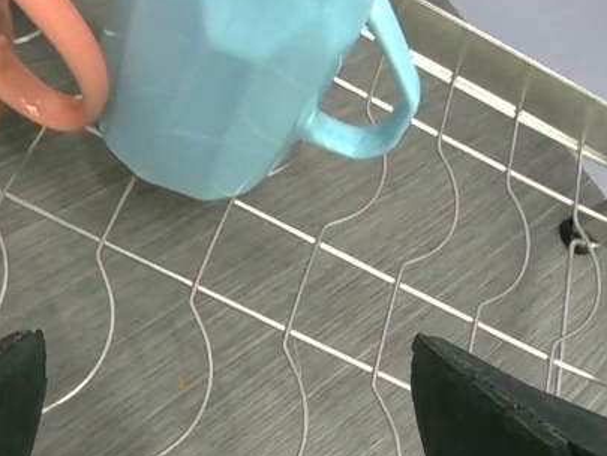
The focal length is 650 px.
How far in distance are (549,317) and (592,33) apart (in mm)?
183

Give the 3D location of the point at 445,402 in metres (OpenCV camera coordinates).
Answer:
(0.027, 0.034, 0.127)

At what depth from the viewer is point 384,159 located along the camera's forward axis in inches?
14.16

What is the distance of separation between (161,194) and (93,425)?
11.0cm

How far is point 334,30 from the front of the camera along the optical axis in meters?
0.182

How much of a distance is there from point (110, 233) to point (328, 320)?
10.9cm

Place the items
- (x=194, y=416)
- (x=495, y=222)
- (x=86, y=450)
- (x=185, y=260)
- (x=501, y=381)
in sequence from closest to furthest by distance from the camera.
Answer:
(x=501, y=381), (x=86, y=450), (x=194, y=416), (x=185, y=260), (x=495, y=222)

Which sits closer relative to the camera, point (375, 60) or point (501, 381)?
point (501, 381)

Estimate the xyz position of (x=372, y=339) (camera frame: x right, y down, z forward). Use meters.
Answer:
(0.032, 0.053, 0.310)

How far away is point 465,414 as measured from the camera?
0.380 feet

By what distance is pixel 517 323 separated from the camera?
348mm

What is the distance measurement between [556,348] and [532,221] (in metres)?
0.075

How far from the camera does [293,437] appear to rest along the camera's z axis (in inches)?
10.80

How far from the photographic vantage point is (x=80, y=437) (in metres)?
0.241

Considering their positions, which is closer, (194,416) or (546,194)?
(194,416)

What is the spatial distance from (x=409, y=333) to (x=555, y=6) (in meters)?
0.244

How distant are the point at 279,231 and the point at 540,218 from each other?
0.537 feet

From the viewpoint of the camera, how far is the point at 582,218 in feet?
1.314

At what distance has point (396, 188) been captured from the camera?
1.172ft

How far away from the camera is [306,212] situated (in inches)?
12.89

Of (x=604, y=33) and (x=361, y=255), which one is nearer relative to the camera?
(x=361, y=255)

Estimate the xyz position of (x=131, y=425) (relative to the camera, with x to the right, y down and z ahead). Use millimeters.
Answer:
(-69, 79, 250)

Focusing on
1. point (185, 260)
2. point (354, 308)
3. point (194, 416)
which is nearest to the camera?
point (194, 416)
